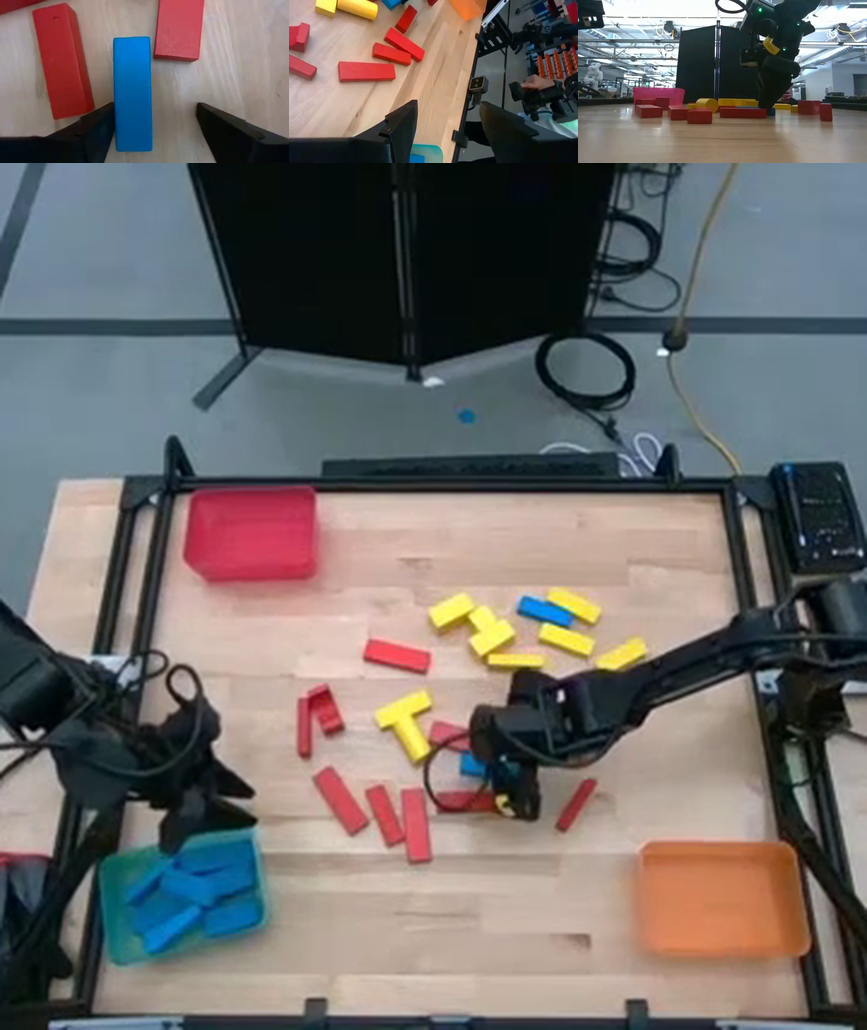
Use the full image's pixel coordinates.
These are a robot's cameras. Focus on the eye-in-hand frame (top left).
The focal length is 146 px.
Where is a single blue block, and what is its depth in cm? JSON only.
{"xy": [131, 92], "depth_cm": 7.8}
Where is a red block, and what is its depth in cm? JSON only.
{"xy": [63, 84], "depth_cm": 8.7}
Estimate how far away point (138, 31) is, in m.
0.09
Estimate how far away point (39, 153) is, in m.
0.04
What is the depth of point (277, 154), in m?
0.05
